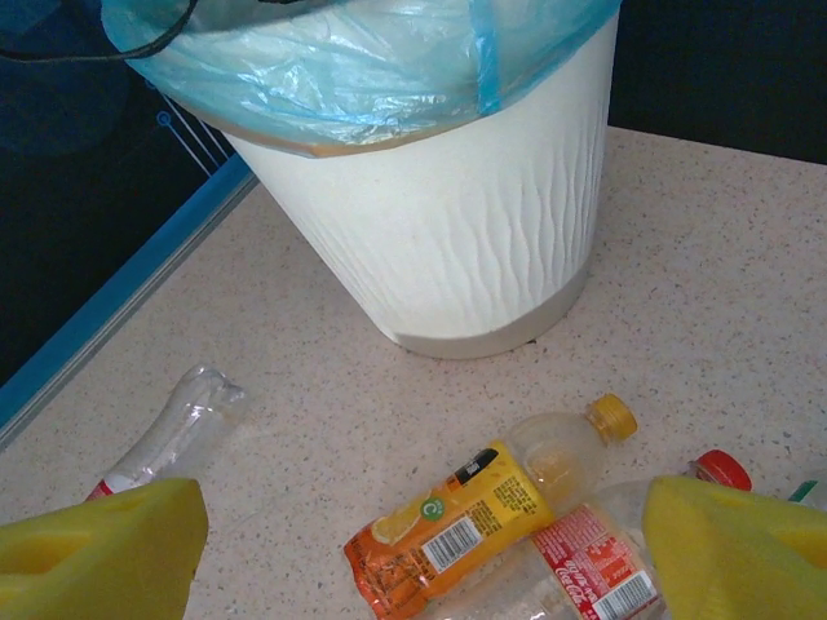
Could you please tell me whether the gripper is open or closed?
It is open.

Give the distance from the end effector fingertips to the white round bin at column 452, row 246. Reply in plain English.
Straight-line range from the fingertips to the white round bin at column 452, row 246: 21.3 centimeters.

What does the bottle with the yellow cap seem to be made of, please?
It seems to be made of clear plastic.

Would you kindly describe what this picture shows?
Two yellow gripper fingers are seen above a speckled floor where several plastic bottles lie in front of a white bin lined with a blue bag.

